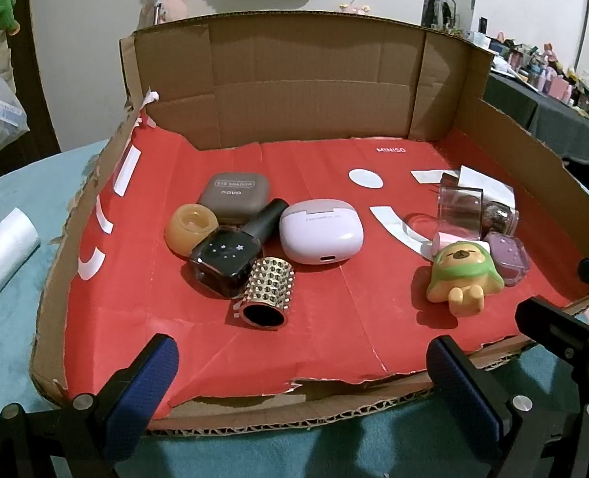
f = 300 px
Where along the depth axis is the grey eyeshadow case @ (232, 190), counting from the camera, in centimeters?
21 cm
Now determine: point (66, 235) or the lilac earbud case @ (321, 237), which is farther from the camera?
The lilac earbud case @ (321, 237)
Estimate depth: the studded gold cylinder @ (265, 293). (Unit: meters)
0.15 m
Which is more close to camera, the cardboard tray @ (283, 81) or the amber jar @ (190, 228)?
The amber jar
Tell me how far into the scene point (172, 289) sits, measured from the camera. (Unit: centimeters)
16 cm
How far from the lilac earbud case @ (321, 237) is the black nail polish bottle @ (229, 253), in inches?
2 in
